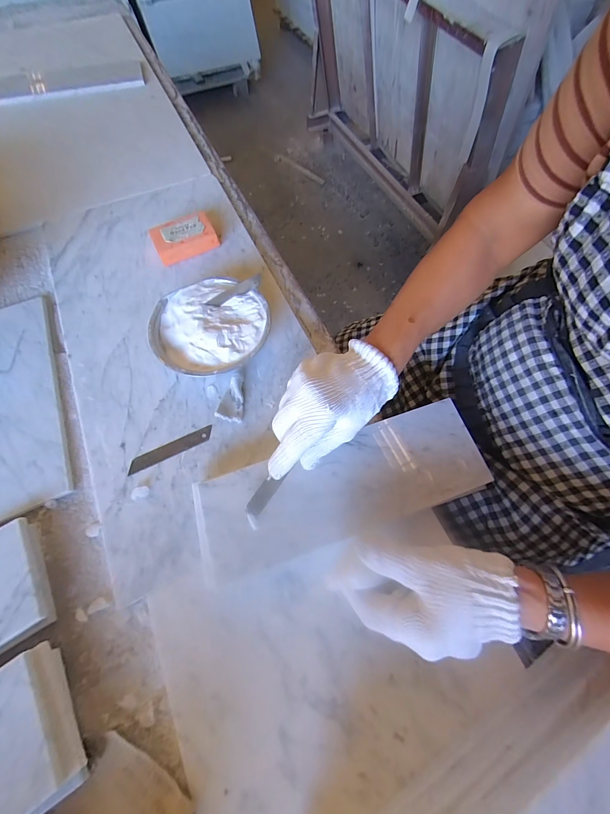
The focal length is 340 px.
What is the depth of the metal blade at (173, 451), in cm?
39.7
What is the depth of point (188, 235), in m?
0.523
